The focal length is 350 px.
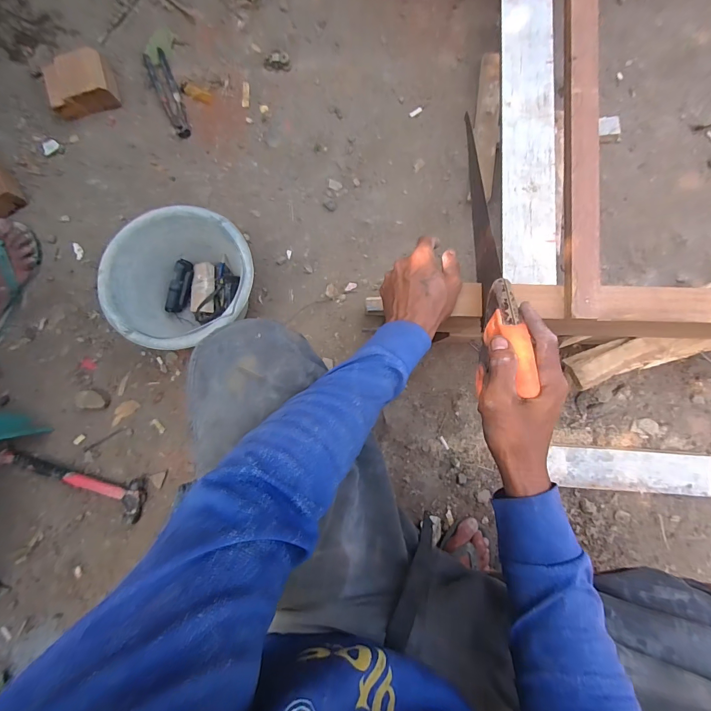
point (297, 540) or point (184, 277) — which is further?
point (184, 277)

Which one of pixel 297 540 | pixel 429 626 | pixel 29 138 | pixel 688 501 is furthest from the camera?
pixel 29 138

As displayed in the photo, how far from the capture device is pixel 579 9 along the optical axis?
43.9 cm

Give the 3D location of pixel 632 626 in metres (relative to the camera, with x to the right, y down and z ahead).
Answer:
(0.304, 0.297, 0.382)

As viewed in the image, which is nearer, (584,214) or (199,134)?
(584,214)

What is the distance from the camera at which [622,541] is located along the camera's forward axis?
0.677 meters

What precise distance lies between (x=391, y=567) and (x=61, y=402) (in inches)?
29.25

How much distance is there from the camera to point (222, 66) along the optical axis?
750 millimetres

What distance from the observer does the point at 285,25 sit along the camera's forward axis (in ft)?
2.471

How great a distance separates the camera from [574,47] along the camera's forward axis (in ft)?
1.438

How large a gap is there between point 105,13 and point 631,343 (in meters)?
1.204

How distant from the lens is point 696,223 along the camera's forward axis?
2.328 feet

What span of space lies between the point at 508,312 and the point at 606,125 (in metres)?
0.646

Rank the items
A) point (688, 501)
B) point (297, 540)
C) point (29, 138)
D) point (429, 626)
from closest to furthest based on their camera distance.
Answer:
point (297, 540) < point (429, 626) < point (688, 501) < point (29, 138)

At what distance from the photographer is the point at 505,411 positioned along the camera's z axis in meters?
0.323

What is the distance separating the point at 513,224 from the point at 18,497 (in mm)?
1092

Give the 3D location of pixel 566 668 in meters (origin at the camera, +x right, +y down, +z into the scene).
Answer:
(0.170, 0.252, 0.280)

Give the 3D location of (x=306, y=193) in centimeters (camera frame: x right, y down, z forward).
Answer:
(-10.5, -34.7, 75.0)

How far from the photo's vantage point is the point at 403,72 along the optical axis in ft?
2.437

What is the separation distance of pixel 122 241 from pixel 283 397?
470 millimetres

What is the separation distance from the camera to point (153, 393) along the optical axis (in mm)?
747

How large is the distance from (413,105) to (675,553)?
103.8cm

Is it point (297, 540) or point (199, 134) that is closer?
point (297, 540)
